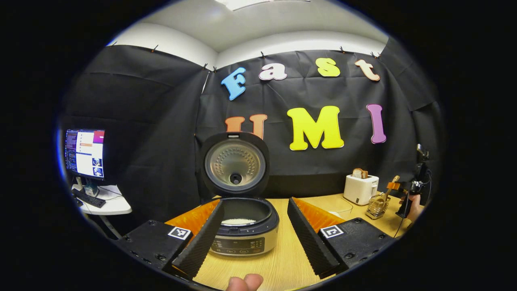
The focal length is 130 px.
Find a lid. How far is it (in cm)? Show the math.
Pixel: (234, 159)
Opposite edges: (201, 164), (268, 164)
Size in the image = 268 - 201 = 67 px
Actual size ~ 21.8 cm
Distance = focal length * actual size / size in the image = 130 * 21.8 / 67 = 42.3 cm
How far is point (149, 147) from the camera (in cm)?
66.7
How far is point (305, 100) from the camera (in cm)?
73.0
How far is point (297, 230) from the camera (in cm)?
9.3
